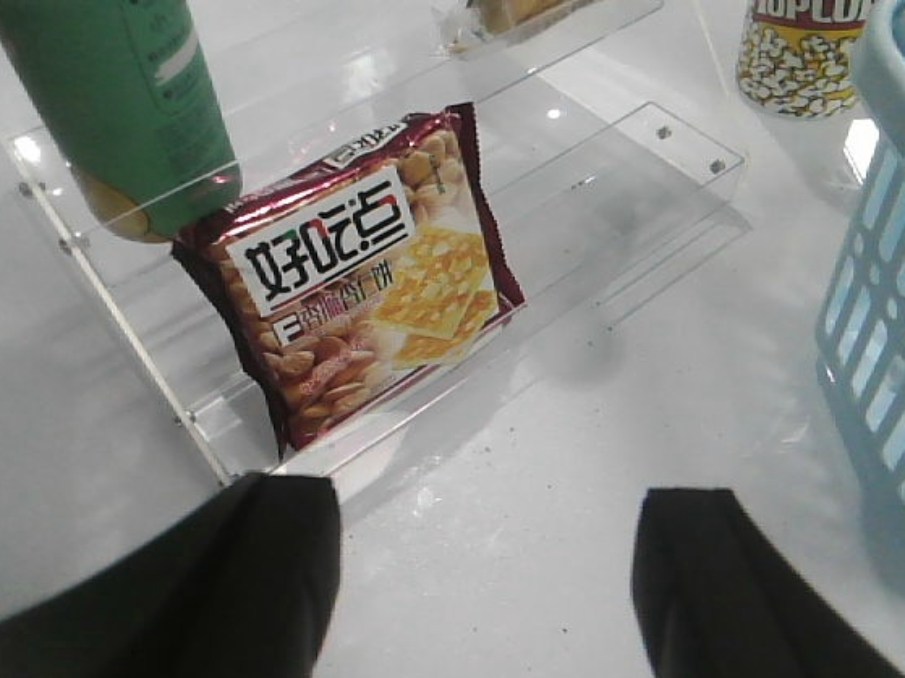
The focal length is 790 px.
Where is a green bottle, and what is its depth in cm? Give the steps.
Pixel: (114, 73)
Edge pixels: (50, 132), (201, 54)
Span in pixels = sqrt((201 - 50)^2 + (132 - 54)^2) = 170 px
True span: about 6.3 cm
Depth = focal length * true span / span in pixels = 790 * 6.3 / 170 = 29.3 cm
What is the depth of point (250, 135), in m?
0.546
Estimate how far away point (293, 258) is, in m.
0.323
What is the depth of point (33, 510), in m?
0.374
